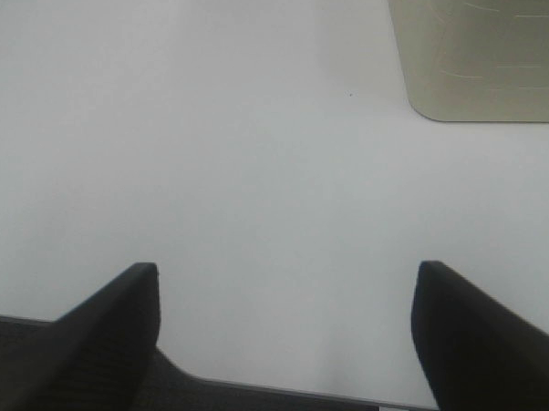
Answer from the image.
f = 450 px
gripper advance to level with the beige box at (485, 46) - 238 mm
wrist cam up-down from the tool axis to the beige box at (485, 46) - up: 42 mm
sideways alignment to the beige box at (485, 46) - right: 149 mm
